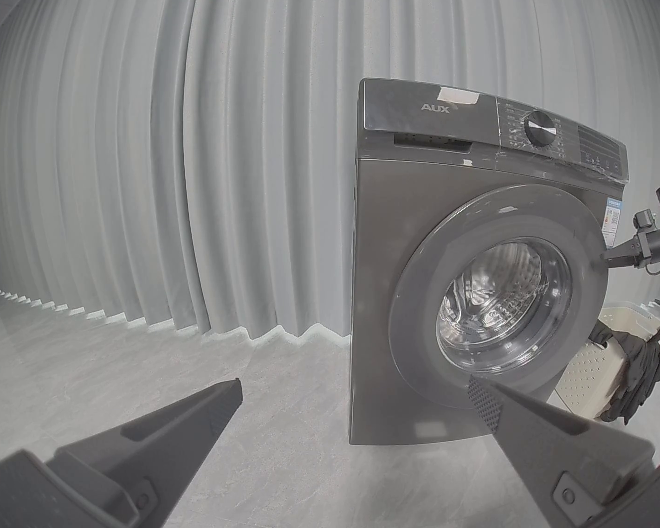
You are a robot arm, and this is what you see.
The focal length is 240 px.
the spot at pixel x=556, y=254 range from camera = 335 mm.
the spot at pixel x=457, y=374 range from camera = 434 mm.
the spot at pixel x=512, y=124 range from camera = 281 mm.
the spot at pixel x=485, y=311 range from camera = 512 mm.
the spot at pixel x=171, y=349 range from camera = 957 mm.
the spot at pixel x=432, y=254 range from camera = 344 mm.
